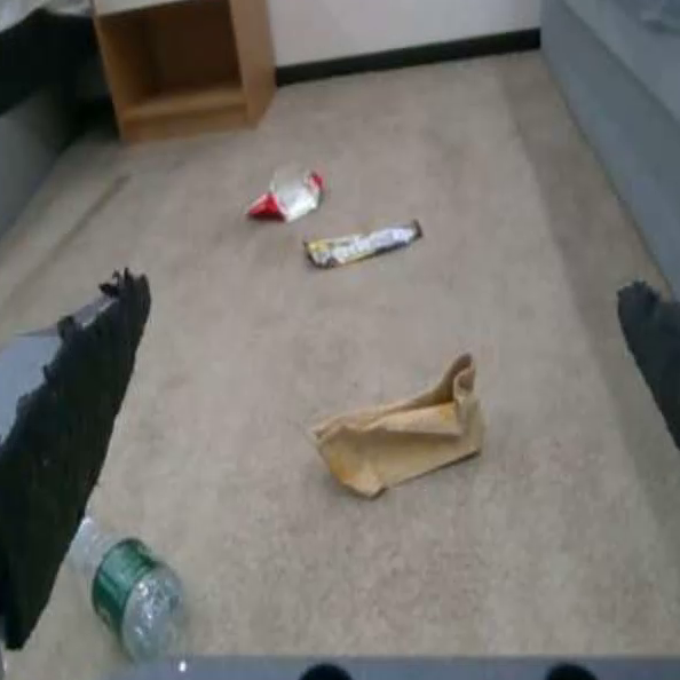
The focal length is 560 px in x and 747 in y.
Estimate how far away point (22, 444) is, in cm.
7.2
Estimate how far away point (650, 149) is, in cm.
78.6
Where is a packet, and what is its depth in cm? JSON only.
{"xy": [286, 195], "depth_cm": 110.8}
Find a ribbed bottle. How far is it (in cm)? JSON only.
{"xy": [129, 587], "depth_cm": 47.0}
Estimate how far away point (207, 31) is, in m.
1.73
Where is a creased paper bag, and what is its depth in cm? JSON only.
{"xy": [403, 433], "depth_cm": 58.3}
